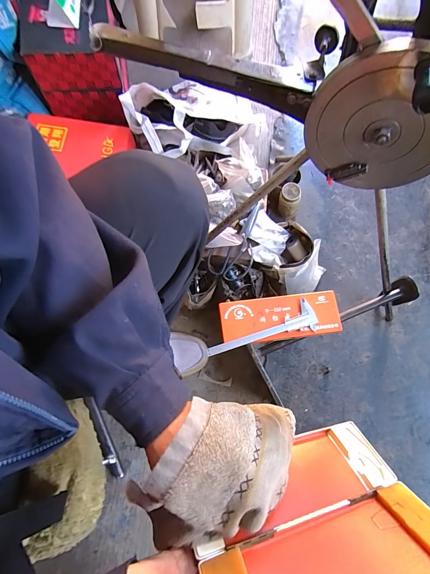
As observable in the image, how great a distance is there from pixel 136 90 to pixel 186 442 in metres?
0.758

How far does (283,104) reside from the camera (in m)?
0.375

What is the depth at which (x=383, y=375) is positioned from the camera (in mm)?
677

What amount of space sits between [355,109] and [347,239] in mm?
492

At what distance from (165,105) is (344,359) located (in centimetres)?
75.2

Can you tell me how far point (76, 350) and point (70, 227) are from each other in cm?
10.7

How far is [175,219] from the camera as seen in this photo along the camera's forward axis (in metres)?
0.341

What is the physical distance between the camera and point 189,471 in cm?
25.9

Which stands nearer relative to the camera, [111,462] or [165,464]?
[165,464]

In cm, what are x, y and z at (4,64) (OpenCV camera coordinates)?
(-41.9, -44.4, 70.1)

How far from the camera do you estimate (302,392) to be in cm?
67.0

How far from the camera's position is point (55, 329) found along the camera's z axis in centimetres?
26.9

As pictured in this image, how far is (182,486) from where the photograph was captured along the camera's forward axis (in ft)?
0.839

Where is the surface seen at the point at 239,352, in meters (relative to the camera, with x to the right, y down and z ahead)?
(0.058, 0.152, 0.695)

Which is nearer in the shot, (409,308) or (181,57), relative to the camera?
(181,57)

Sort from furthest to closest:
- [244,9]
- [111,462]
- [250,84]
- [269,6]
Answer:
[269,6] → [244,9] → [111,462] → [250,84]

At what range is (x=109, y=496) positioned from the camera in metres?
0.617

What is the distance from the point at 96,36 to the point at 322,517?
580mm

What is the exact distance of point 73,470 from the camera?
1.341 ft

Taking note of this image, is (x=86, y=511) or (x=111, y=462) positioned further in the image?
(x=111, y=462)

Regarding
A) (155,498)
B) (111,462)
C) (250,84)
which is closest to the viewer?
(155,498)

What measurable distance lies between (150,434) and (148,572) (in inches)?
4.13

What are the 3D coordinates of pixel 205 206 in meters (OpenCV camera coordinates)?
(-0.008, -0.093, 0.374)
